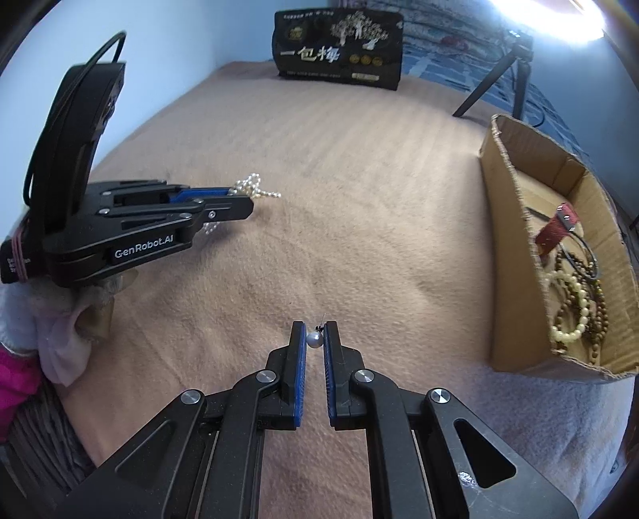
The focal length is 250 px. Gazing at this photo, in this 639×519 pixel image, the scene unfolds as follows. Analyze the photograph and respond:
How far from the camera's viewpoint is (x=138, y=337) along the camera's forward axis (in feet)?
0.513

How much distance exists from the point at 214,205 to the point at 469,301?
7.45 inches

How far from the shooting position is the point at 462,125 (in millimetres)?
271

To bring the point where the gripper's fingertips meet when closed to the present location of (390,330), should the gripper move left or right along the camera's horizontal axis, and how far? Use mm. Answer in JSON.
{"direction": "right", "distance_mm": 47}

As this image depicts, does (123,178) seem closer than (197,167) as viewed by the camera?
No

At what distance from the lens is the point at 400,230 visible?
18.2 centimetres

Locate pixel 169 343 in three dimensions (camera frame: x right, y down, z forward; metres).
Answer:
(-0.108, 0.058, 0.153)

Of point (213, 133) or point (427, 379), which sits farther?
point (213, 133)

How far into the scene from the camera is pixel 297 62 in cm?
33.9

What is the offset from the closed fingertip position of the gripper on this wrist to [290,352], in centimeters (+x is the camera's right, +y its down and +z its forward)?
(-1.1, -0.1, -3.4)

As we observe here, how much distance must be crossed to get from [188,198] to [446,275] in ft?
0.628

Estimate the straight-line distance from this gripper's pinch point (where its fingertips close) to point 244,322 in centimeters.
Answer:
5.6

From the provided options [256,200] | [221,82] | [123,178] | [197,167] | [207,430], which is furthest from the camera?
[221,82]

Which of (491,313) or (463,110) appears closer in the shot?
(491,313)

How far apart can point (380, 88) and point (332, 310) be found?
39.8cm

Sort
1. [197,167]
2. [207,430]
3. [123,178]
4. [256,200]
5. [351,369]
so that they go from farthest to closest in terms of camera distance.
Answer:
[123,178] > [197,167] > [256,200] > [351,369] > [207,430]

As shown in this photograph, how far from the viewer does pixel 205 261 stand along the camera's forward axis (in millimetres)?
184

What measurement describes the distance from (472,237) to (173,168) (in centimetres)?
33.9

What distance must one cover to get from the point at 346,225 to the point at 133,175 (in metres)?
0.320

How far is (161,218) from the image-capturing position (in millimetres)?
108

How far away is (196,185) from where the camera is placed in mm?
233

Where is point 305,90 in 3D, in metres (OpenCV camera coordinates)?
(-0.015, -0.296, 0.339)

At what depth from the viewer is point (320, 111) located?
0.954 ft

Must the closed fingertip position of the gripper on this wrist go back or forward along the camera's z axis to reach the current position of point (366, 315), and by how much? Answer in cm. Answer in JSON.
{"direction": "forward", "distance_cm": 2.3}

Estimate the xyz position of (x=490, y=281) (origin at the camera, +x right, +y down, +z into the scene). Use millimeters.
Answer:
(135, 13, 153)

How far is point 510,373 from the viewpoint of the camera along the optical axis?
118mm
